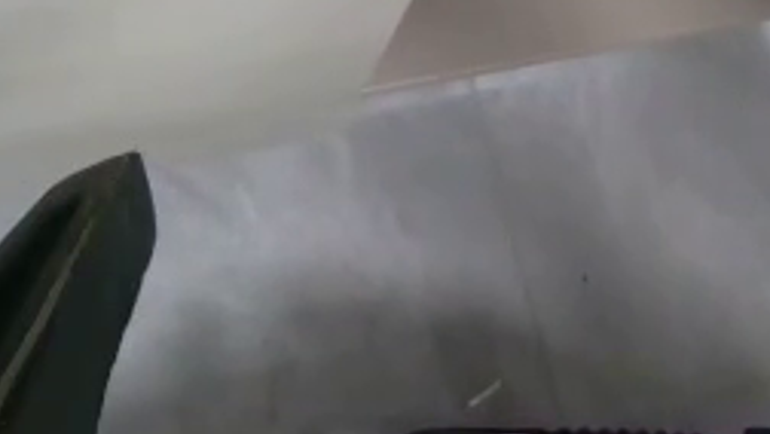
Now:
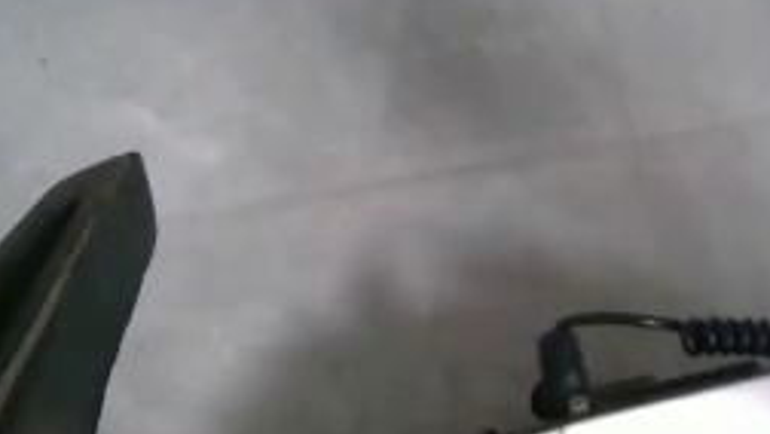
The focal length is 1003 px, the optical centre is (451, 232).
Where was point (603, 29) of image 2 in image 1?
[526, 303]
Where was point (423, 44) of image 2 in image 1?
[314, 345]
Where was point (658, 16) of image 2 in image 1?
[588, 281]
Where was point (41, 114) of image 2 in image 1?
out of view
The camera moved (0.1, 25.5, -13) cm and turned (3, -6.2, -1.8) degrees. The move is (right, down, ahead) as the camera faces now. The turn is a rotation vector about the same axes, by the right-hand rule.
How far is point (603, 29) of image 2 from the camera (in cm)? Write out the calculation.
In image 1: (526, 303)
Lens distortion: small
With the camera's turn undone = (526, 303) rotated by (-3, 6.2, 1.8) degrees = (634, 362)
Shift in y = 362 − 29 = 333 px
Pixels from centre = 362 − 232 = 130 px
Depth = (focal length × move down − pixels from centre × move ahead) ÷ shift = (1003 × 25.5 − 130 × (-13)) ÷ 333 = (25576.5 − (-1690)) ÷ 333 = 27266.5 ÷ 333 = 81.9 cm
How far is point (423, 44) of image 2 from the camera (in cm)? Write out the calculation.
In image 1: (314, 345)
Lens distortion: small
With the camera's turn undone = (314, 345) rotated by (-3, 6.2, 1.8) degrees = (419, 395)
Shift in y = 395 − 44 = 351 px
Pixels from centre = 395 − 232 = 163 px
Depth = (focal length × move down − pixels from centre × move ahead) ÷ shift = (1003 × 25.5 − 163 × (-13)) ÷ 351 = (25576.5 − (-2119)) ÷ 351 = 27695.5 ÷ 351 = 78.9 cm
